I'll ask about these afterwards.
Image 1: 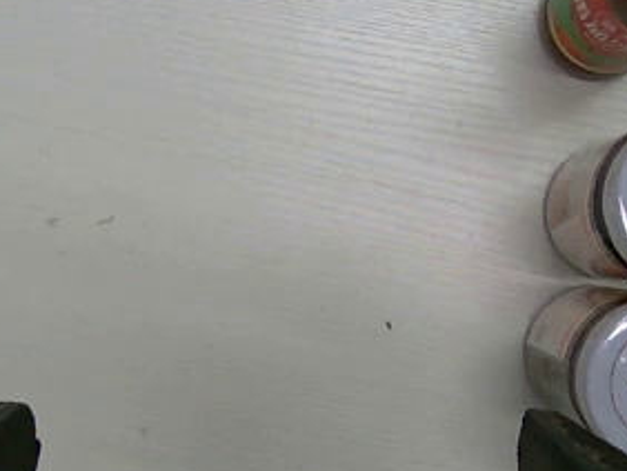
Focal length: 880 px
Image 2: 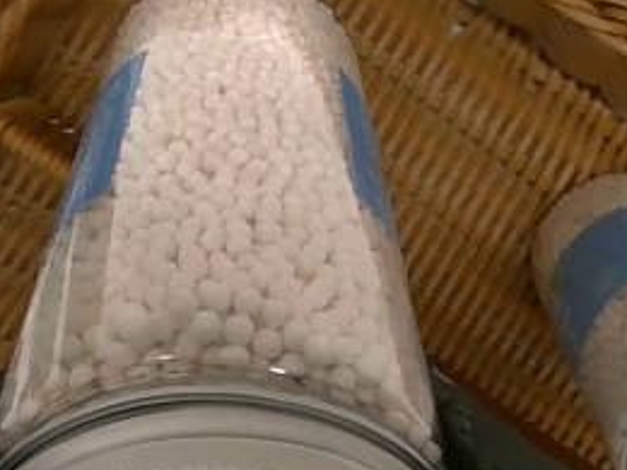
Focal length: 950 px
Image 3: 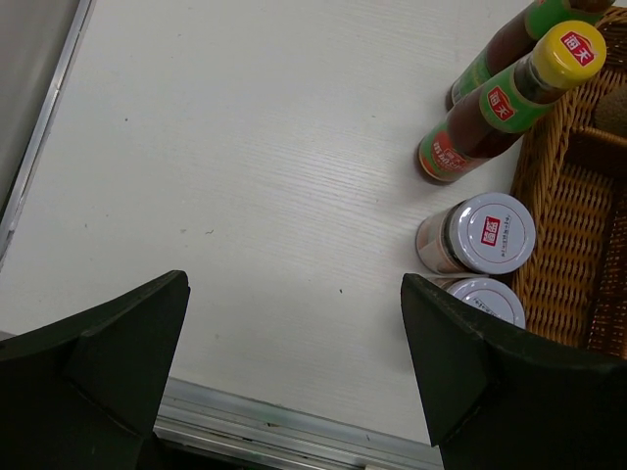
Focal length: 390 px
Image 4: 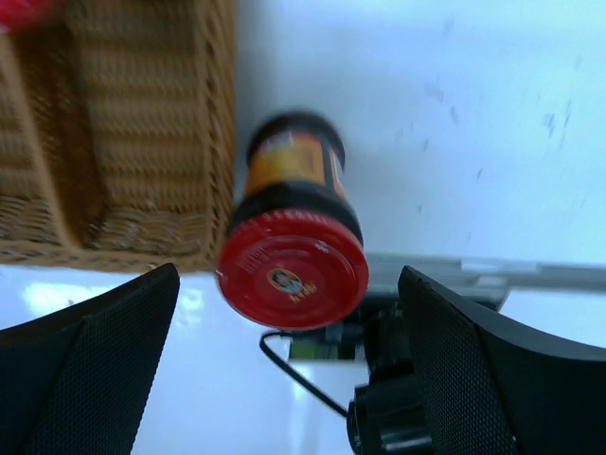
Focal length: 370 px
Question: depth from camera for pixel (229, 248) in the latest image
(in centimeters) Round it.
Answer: 15 cm.

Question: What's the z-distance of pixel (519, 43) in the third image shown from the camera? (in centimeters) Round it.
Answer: 27 cm.

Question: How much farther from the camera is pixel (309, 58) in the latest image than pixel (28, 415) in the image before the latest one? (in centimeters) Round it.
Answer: 16 cm.

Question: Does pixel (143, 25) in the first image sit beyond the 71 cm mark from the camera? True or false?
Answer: False.

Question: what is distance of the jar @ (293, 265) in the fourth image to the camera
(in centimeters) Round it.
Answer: 15 cm.

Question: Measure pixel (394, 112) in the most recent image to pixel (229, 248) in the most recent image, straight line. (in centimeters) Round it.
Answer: 16 cm.

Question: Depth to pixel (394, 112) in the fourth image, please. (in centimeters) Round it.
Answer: 25 cm.

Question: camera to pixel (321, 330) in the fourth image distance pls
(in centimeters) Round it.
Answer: 38 cm.

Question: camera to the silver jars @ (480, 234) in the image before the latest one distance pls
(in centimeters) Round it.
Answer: 28 cm.

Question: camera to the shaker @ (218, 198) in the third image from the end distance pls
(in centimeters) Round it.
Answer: 12 cm.

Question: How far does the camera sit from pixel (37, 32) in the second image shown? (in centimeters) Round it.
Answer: 28 cm.

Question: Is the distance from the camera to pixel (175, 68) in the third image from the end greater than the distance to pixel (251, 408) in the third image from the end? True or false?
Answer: True.

